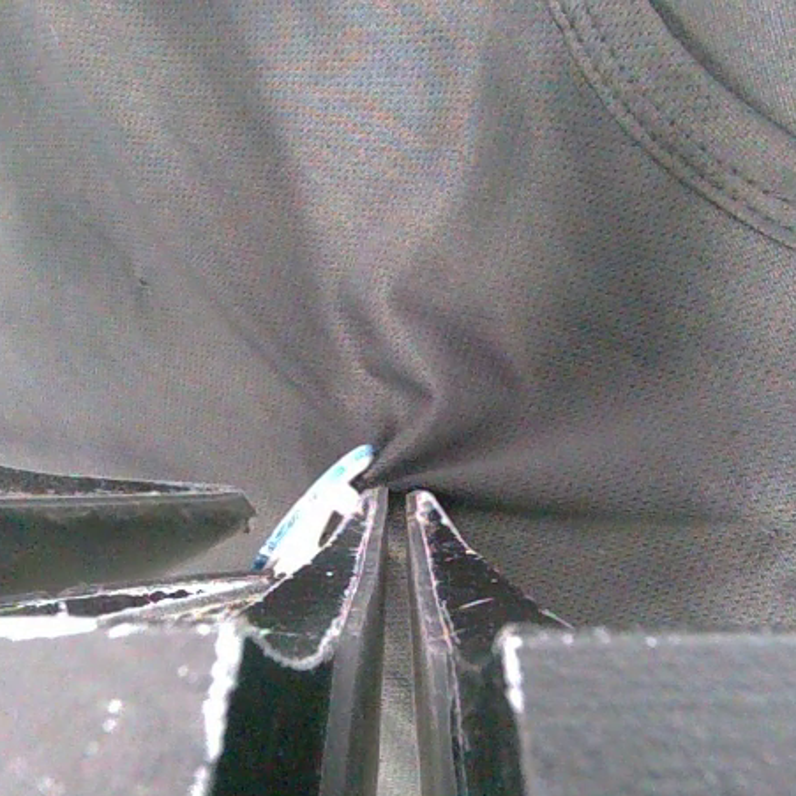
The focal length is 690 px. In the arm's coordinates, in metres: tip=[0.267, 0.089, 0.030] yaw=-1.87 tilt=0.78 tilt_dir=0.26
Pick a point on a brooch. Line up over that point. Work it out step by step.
Brooch: pixel (307, 518)
Spot straight below the gripper: (409, 497)
Error right in the picture: about -0.019 m
Error up in the picture: about -0.004 m
Picture right, in the arm's axes = (cos(yaw), sin(yaw)) = (cos(-1.87), sin(-1.87)) = (-0.295, -0.956)
Picture up, in the arm's axes = (-sin(yaw), cos(yaw)) = (0.956, -0.295)
Move = error right * picture right + error up * picture up = -0.019 * (-0.295, -0.956) + (-0.004) * (0.956, -0.295) = (0.002, 0.019) m
Target = tip + move = (0.267, 0.089) + (0.002, 0.019) = (0.269, 0.108) m
Length of the move = sqrt(0.002^2 + 0.019^2) = 0.019 m
Already lined up (within 0.02 m)? 0.019 < 0.02, so yes
